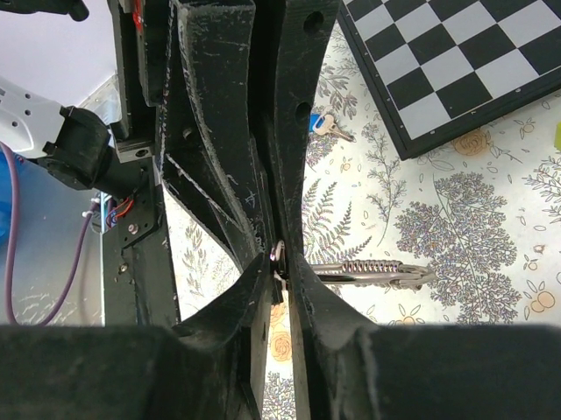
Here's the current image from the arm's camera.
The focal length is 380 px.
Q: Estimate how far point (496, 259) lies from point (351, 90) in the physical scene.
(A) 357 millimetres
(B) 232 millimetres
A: B
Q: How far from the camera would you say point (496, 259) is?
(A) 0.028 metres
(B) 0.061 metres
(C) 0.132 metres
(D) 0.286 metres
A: D
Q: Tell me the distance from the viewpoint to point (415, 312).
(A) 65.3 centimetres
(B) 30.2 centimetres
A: B
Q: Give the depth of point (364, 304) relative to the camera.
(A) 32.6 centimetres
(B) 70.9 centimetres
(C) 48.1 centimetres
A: A
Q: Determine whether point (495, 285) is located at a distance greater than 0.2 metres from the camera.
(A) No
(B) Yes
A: B
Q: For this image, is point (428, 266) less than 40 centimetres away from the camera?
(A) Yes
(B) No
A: A
